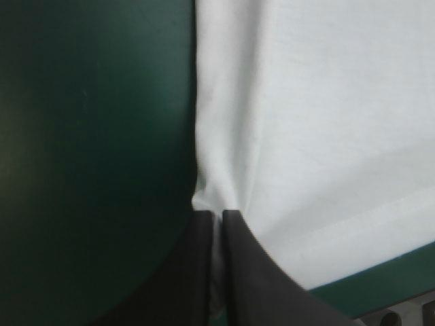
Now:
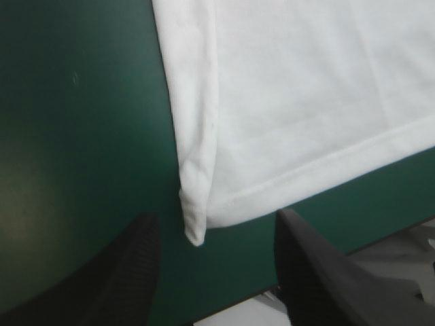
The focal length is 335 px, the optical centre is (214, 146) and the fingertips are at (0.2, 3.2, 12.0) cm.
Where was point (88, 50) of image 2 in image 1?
[103, 63]
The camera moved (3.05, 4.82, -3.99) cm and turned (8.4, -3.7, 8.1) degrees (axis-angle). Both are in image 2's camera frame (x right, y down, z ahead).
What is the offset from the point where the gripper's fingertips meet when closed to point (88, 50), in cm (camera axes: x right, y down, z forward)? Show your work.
Same point in image 1: (103, 63)
Lens distortion: small
With the camera's turn undone = (103, 63) rotated by (-8.4, 3.7, -8.1) degrees = (122, 129)
Disparity in y = 129 - 50 = 79 px
Pixels from centre = 129 - 146 = -17 px
Depth = (focal length * move down - pixels from centre * move ahead) / disparity = (335 * 4.82 - (-17) * (-3.99)) / 79 = (1614.7 - 67.83) / 79 = 1546.87 / 79 = 19.6 cm
Right of the camera = (x - centre x) * depth / focal length = (88 - 214) * 19.6 / 335 = -7.4 cm
Down from the camera = (y - centre y) * depth / focal length = (50 - 146) * 19.6 / 335 = -5.6 cm
From the fingertips = (right, down, depth) - fingertips = (-7.4, -5.6, 19.6) - (0.2, 3.2, 12.0) = (-7.6, -8.8, 7.6) cm
Between the fingers? no
